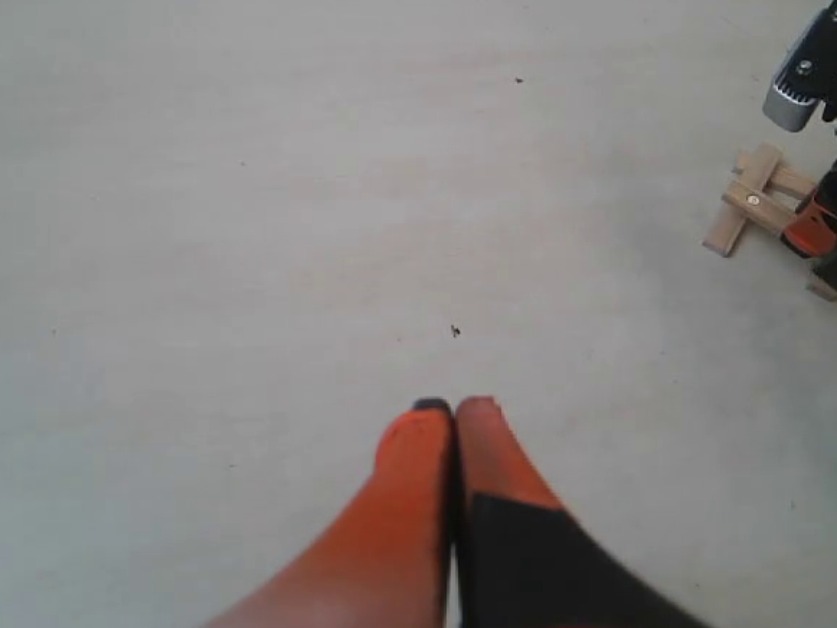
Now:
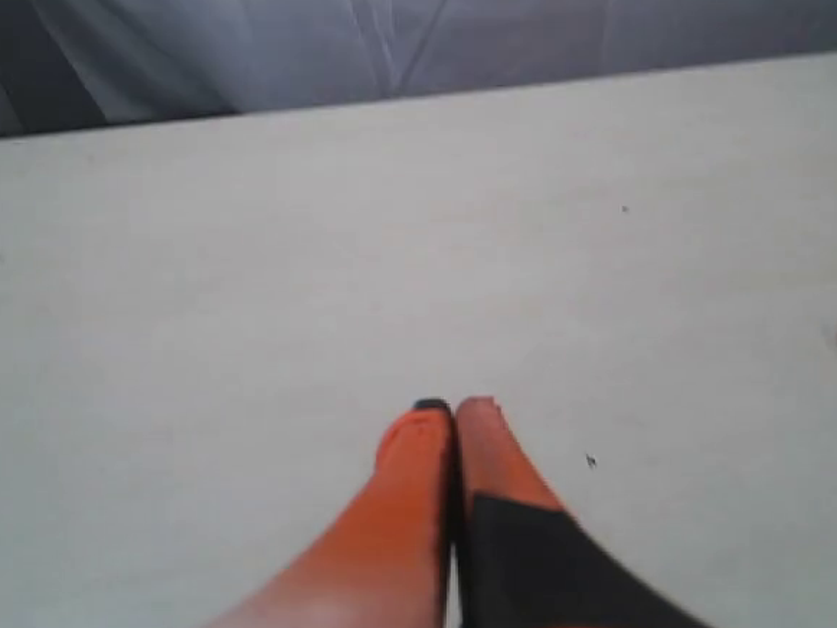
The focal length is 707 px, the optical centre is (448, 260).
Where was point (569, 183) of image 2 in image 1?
[463, 47]
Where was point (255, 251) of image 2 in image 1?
[108, 97]
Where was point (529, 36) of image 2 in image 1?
out of view
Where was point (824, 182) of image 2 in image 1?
[713, 66]
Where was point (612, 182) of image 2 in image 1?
[508, 49]
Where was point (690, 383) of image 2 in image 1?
[563, 263]
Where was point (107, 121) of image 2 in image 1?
out of view
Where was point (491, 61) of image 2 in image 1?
out of view
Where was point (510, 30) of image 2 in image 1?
out of view
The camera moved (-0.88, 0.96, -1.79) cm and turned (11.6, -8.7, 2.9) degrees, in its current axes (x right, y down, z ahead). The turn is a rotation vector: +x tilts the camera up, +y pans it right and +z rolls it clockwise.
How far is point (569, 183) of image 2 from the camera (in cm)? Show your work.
Match in image 1: (463, 47)
Lens distortion: small
With the camera's turn undone = (463, 47) rotated by (-11.6, 8.7, -2.9) degrees = (562, 191)
Parallax in y = 191 - 183 = 8 px, too small to triangulate
Depth ≈ 60.6 cm
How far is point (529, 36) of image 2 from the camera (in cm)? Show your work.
Match in image 1: out of view, so can't triangulate
Depth ≈ 80.4 cm
